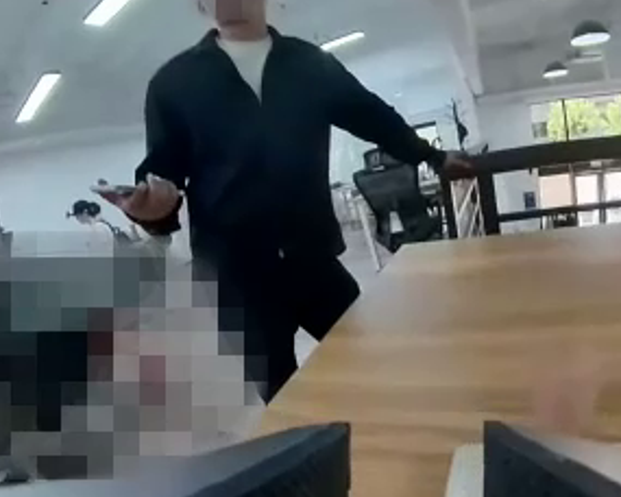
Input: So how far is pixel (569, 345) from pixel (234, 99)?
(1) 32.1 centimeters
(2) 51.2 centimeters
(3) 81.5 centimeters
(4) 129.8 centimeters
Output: 3
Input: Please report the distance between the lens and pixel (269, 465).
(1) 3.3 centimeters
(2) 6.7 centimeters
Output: 2
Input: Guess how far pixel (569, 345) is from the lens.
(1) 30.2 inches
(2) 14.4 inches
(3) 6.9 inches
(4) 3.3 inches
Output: 2
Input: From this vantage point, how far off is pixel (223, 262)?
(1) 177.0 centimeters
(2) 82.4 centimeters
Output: 2
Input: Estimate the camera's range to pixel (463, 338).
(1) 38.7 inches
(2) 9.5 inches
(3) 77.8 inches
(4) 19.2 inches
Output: 4
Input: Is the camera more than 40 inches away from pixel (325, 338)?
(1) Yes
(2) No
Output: 2
